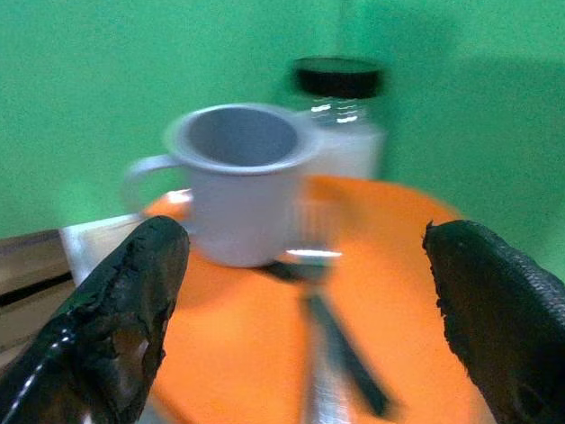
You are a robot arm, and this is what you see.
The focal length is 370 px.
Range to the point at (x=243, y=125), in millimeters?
approximately 232 mm
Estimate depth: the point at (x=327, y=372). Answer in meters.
approximately 0.170 m
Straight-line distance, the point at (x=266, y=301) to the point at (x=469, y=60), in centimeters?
approximately 26.1 cm
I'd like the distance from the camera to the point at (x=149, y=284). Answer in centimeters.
approximately 7.5 cm
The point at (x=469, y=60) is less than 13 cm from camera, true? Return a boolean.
false
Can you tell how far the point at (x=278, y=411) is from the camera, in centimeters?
approximately 15.7 cm
